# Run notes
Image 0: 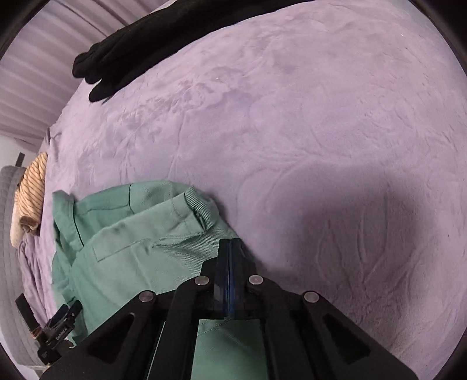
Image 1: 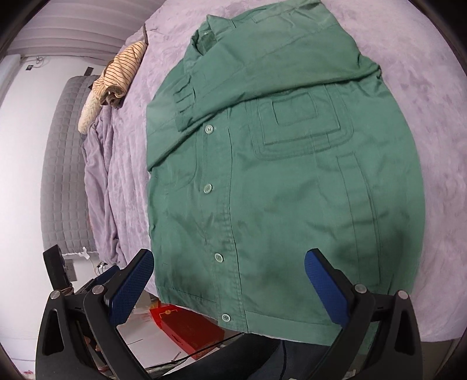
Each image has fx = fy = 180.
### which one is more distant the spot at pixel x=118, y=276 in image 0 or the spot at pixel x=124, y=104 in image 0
Farther: the spot at pixel x=124, y=104 in image 0

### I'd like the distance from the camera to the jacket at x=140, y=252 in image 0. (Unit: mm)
About 117 mm.

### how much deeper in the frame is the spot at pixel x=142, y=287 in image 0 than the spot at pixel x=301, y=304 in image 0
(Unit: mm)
Looks like 49 mm.

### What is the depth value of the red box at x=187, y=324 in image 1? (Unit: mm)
1118 mm, roughly.

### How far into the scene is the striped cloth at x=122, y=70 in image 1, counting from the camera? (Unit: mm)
That's 592 mm.

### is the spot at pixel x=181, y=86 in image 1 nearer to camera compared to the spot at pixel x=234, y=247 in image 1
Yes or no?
No

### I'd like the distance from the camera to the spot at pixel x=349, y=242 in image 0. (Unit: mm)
70 mm.

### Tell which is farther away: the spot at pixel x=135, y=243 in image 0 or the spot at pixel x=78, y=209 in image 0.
The spot at pixel x=78, y=209 in image 0 is further.

